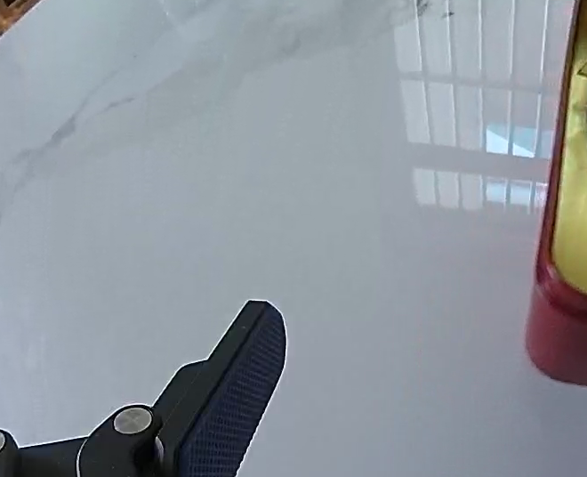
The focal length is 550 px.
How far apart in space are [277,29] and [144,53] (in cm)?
8.9

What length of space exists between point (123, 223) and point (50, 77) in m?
0.170

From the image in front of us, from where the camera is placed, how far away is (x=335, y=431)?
16.6cm

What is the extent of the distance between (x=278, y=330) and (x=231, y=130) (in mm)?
166

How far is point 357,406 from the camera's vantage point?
0.169 m

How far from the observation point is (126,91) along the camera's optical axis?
30.7 centimetres

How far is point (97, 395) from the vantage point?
19.6 cm

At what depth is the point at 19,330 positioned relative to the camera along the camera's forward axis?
8.79 inches

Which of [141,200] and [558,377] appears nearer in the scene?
[558,377]

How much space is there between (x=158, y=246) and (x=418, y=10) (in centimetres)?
19.3

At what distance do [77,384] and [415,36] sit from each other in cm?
23.5

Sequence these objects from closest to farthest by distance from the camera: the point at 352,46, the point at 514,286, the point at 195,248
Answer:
the point at 514,286, the point at 195,248, the point at 352,46

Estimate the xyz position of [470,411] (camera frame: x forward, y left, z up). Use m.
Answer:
(0.158, -0.051, -0.055)

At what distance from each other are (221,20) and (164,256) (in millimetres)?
175

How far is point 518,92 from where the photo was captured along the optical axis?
0.231m

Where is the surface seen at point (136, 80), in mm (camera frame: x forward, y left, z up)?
(311, 98, 89)

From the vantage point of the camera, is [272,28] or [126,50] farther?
[126,50]

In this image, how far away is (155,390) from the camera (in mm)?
192

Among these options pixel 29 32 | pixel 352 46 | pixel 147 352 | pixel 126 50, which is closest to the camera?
pixel 147 352

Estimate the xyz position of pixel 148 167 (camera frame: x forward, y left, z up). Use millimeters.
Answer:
(262, 72, 32)

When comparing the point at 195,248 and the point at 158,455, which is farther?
the point at 195,248

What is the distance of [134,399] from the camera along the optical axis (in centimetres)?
19.1

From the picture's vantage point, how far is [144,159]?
0.870 feet
